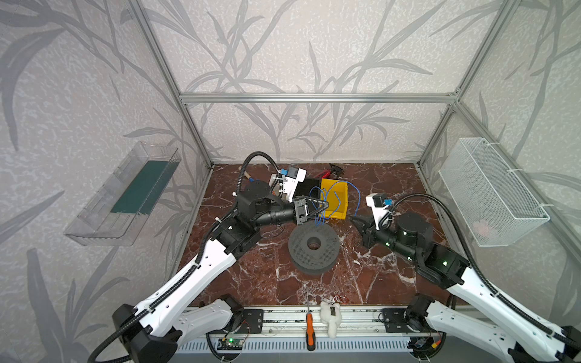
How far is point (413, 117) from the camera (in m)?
1.076
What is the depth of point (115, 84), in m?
0.669
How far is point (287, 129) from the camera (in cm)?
112.0
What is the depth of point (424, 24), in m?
0.782
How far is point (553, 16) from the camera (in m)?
0.617
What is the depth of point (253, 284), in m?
0.832
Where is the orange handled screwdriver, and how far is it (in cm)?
(310, 336), 69.7 cm
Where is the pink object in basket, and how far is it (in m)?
(479, 226), 0.749 m
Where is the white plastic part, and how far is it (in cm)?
(330, 313), 73.5 cm
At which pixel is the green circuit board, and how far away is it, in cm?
(230, 344), 72.1 cm
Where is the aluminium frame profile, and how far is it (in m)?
(185, 98), 0.957 m
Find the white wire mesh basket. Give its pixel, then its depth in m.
(500, 205), 0.633 m
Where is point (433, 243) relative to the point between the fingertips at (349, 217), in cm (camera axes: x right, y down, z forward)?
17.4, 4.3, -13.9
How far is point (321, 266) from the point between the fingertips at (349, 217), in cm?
25.4
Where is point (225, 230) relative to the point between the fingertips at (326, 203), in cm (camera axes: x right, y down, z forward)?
-23.4, 4.8, -10.7
